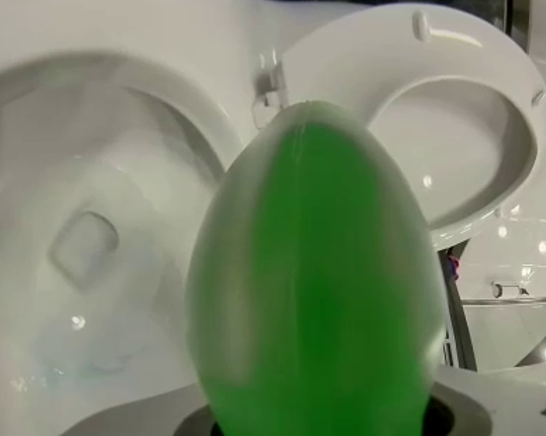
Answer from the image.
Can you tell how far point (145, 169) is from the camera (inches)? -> 10.5 inches
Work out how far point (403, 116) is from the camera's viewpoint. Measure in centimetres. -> 22.7 centimetres
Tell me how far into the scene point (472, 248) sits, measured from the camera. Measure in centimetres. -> 52.1 centimetres
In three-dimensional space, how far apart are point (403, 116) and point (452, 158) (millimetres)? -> 108 millimetres
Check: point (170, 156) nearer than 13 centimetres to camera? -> No
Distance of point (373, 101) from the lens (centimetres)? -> 16.7 centimetres
